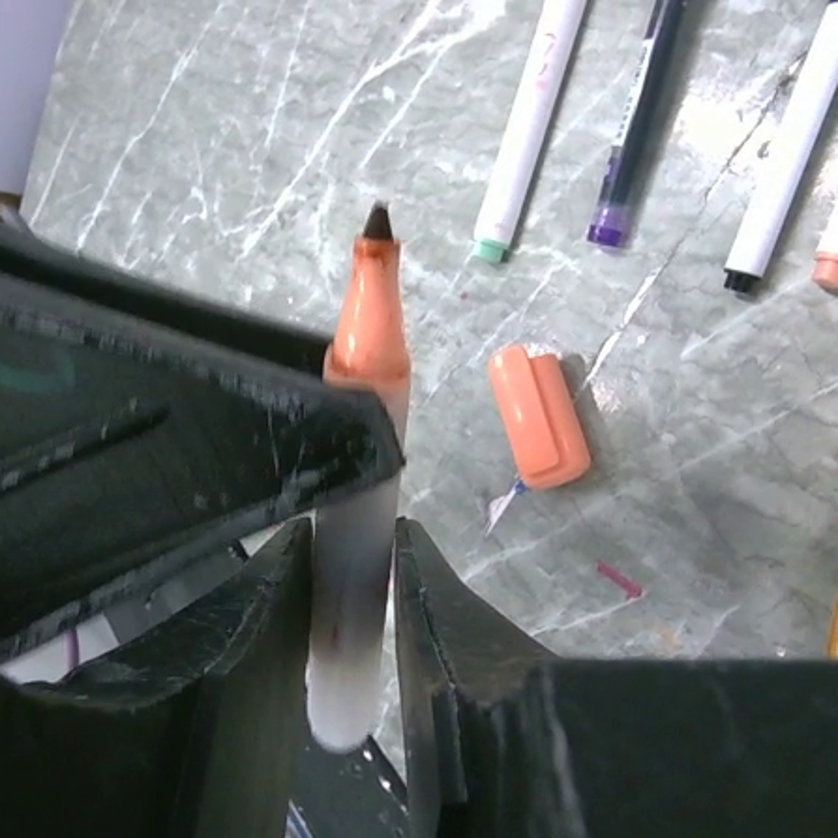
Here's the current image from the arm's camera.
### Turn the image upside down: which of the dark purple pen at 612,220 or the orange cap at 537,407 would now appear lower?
The dark purple pen

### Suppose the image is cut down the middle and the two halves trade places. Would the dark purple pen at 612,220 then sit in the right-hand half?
No

